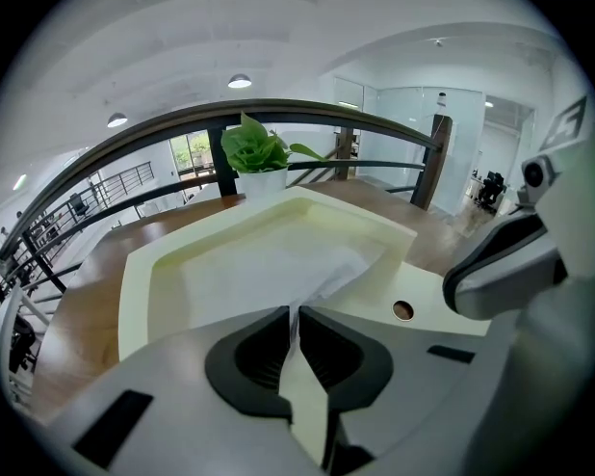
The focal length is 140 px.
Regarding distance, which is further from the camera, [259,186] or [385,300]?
[259,186]

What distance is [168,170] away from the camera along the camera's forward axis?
3399mm

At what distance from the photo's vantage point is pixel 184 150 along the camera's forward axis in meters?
3.506

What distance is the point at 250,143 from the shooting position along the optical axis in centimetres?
23.1

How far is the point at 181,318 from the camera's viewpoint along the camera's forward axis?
135 mm

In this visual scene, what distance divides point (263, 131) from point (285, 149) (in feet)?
0.199

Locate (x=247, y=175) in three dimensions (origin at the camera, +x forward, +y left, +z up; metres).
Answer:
(0.247, 0.091, 0.114)

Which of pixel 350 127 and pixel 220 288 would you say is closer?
pixel 220 288

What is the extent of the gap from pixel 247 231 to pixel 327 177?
235.0 centimetres

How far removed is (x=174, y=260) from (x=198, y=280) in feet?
0.140

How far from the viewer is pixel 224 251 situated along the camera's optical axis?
209mm

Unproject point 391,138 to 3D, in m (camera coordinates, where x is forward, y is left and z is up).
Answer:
(2.572, -2.125, 2.259)

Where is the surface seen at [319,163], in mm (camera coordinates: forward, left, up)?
(560, -90, 310)

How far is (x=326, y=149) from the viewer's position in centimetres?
209.8

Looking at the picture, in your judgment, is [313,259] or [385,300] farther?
[313,259]

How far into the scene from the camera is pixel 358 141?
322.5 centimetres

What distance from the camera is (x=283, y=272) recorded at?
0.185m

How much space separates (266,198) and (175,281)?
0.194m

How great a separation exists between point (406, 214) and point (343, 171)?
2136 mm

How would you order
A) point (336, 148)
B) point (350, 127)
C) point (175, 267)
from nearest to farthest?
point (175, 267) → point (350, 127) → point (336, 148)

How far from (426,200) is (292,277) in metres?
1.587

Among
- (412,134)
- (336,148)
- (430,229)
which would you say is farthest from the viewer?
(336,148)

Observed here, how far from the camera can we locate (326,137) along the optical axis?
6.550 ft
